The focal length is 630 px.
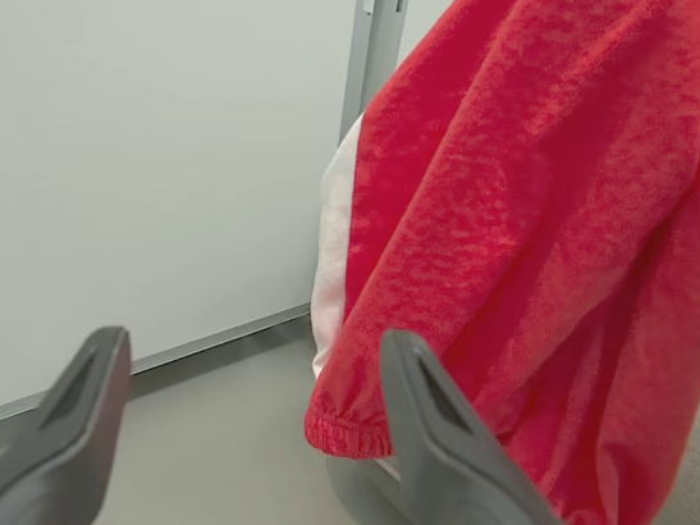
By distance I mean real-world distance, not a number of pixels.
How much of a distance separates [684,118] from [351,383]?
0.131m

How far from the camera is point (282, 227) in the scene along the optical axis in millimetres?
812

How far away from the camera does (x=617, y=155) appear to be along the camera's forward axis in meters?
0.190

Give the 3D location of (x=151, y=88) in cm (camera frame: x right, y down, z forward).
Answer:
(-19.5, -17.4, 60.7)

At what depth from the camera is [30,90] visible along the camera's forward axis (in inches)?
20.59

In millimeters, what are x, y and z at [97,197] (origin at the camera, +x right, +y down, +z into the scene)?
(-257, -69, 612)

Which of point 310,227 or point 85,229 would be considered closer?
point 85,229

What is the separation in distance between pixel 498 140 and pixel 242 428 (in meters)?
0.643

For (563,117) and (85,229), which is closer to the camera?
(563,117)

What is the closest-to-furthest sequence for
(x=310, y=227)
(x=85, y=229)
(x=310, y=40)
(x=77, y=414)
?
(x=77, y=414)
(x=85, y=229)
(x=310, y=40)
(x=310, y=227)

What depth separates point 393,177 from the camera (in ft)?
0.820

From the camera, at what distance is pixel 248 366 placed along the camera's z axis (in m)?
0.883

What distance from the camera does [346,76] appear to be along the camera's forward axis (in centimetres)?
78.4

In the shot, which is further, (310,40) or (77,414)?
(310,40)

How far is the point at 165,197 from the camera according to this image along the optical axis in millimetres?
669

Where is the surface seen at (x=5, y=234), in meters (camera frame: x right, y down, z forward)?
(-0.330, -0.029, 0.557)

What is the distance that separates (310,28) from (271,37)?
5.3cm

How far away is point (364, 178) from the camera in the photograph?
0.838 feet

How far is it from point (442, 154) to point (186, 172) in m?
0.514

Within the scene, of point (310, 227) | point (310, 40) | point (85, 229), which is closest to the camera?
point (85, 229)

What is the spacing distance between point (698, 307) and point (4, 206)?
555mm

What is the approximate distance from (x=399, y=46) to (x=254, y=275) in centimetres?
34.0

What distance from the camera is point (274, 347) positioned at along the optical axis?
93.1 cm
